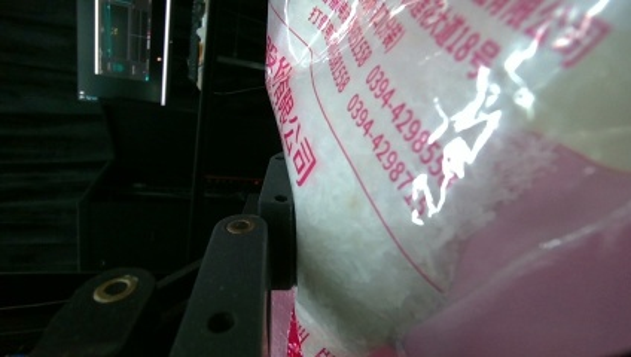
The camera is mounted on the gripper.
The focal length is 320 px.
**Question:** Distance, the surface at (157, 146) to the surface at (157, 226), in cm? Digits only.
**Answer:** 57

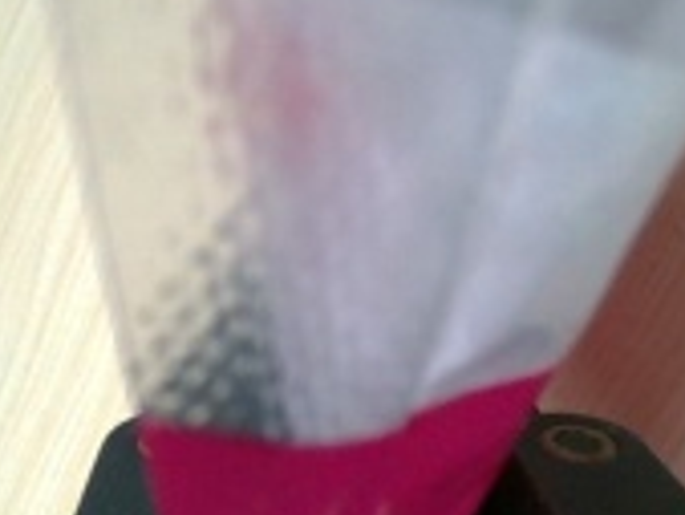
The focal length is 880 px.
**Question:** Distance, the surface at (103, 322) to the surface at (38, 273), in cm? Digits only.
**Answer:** 5

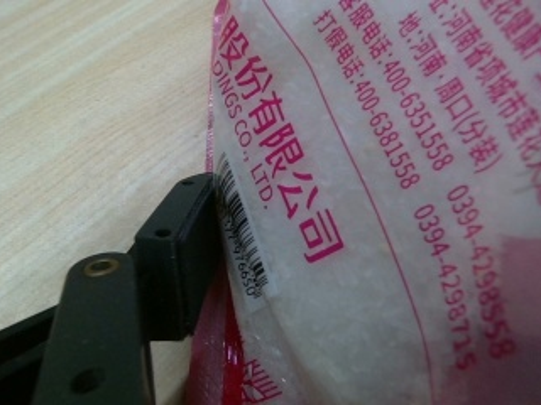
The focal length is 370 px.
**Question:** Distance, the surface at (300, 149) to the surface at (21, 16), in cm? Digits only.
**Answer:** 14

